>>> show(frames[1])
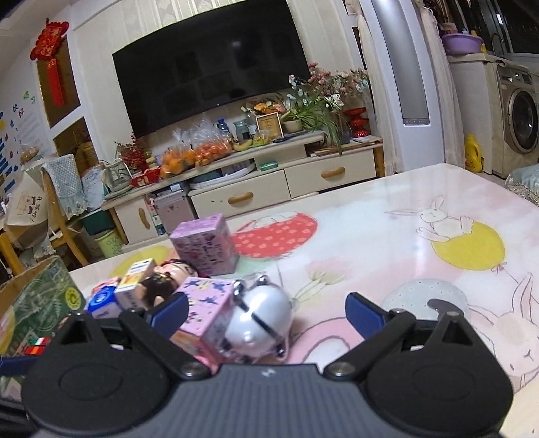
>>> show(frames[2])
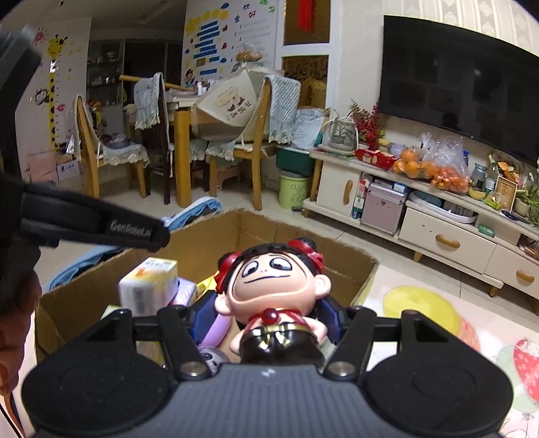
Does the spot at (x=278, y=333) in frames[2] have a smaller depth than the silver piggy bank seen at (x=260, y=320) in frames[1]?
Yes
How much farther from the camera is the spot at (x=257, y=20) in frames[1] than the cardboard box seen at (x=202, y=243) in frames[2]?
75.9cm
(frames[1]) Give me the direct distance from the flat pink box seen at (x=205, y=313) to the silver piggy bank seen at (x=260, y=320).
4.9cm
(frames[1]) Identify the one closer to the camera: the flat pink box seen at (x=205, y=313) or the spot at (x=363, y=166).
The flat pink box seen at (x=205, y=313)
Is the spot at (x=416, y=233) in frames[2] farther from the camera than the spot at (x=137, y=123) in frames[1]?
No
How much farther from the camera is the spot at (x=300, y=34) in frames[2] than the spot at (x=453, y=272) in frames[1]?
108.3cm
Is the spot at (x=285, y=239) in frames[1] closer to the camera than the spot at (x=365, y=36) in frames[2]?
Yes
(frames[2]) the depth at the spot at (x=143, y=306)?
18.7cm
